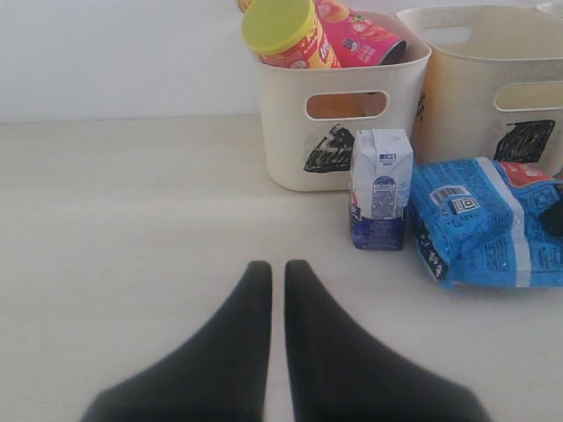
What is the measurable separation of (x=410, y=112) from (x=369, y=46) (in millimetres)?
93

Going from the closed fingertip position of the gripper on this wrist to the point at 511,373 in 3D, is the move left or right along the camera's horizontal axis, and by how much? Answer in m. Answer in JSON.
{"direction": "right", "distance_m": 0.153}

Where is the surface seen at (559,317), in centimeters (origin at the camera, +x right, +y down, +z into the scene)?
(21.1, 9.6, 33.0)

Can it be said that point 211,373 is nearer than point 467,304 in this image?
Yes

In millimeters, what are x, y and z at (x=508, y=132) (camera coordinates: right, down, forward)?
(229, -59, 437)

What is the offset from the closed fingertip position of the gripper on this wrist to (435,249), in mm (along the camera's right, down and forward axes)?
(119, 13, 218)

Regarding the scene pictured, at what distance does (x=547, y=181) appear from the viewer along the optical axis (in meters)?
0.345

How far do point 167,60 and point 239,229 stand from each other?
0.333 meters

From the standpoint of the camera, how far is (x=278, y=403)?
283mm

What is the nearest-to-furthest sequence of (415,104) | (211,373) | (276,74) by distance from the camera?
(211,373), (276,74), (415,104)

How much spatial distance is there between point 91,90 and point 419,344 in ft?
1.929

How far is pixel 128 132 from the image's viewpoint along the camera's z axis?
0.650 metres

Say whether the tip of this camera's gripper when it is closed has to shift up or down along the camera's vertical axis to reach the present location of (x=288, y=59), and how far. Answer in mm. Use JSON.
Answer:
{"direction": "up", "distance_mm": 153}

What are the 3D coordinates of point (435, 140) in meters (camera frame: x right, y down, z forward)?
(0.172, -0.056, 0.480)

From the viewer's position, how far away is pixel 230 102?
67.8 centimetres

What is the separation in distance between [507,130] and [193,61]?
0.429 meters

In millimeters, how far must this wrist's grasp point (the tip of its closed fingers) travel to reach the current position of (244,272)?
265

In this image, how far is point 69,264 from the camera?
15.95 inches

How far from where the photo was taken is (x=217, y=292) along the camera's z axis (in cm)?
36.7

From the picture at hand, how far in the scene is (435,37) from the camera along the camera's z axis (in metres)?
0.617

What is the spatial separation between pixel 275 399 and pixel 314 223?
0.190 meters

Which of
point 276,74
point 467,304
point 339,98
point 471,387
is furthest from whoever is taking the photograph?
point 339,98

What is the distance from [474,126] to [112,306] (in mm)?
377

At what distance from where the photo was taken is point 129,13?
604mm

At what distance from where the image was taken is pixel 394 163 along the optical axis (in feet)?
1.138

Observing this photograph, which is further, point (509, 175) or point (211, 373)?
point (509, 175)

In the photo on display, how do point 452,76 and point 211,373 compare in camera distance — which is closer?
point 211,373
